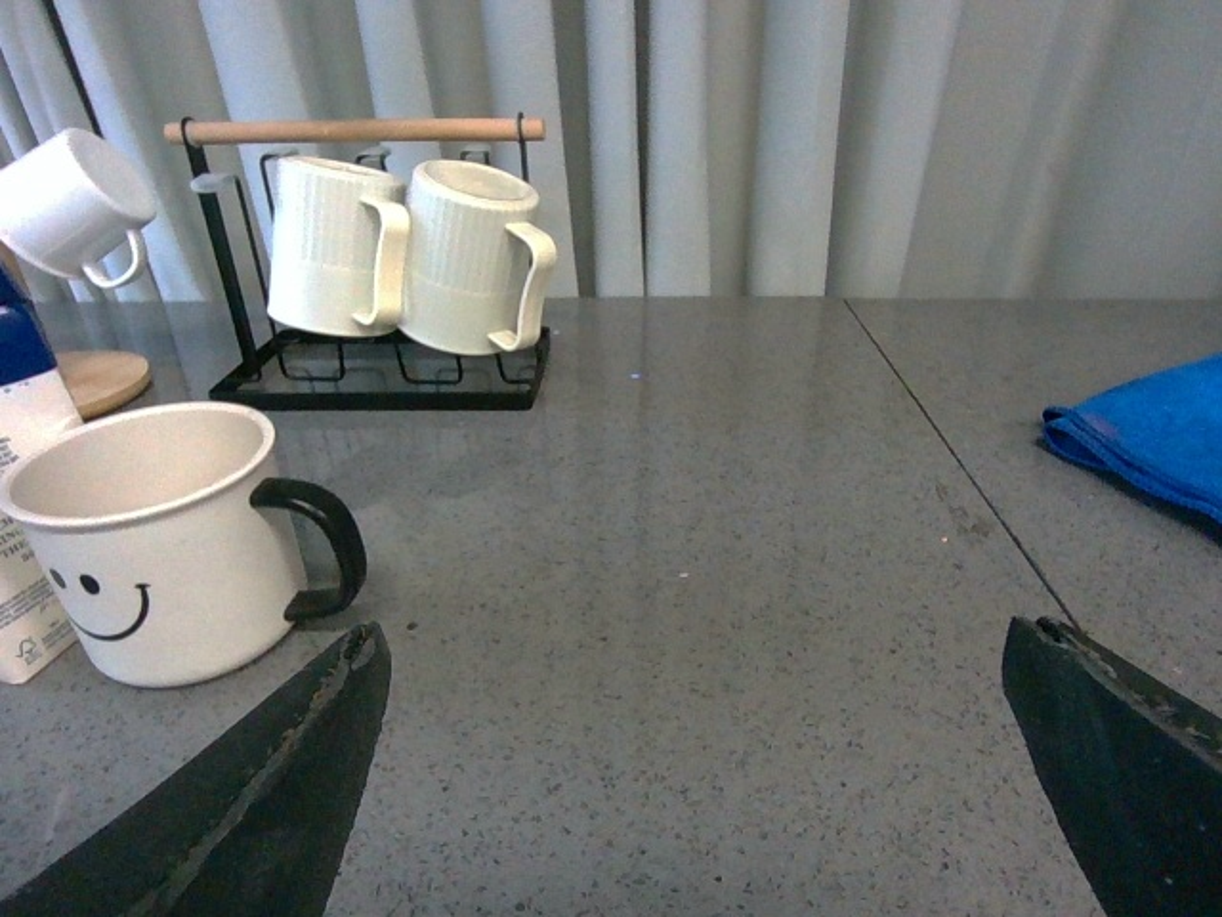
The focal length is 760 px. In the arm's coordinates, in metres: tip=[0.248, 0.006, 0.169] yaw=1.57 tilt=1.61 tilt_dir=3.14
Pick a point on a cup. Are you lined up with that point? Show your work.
Cup: pixel (159, 543)
Going straight down, the gripper lands: below the picture
Gap right in the picture ≈ -0.171 m
Gap up in the picture ≈ 0.146 m
Picture right, in the arm's axes = (cos(yaw), sin(yaw)) = (cos(1.57), sin(1.57)) = (0.001, 1.000)
Picture up, in the arm's axes = (-sin(yaw), cos(yaw)) = (-1.000, 0.001)
Move = gap right × picture right + gap up × picture up = -0.171 × (0.001, 1.000) + 0.146 × (-1.000, 0.001) = (-0.146, -0.171) m
Target = tip + move = (0.248, 0.006) + (-0.146, -0.171) = (0.102, -0.165) m
Distance to move = √((-0.146)² + (-0.171)²) = 0.225 m
Lined up (within 0.02 m)? 0.225 ≥ 0.02, so no
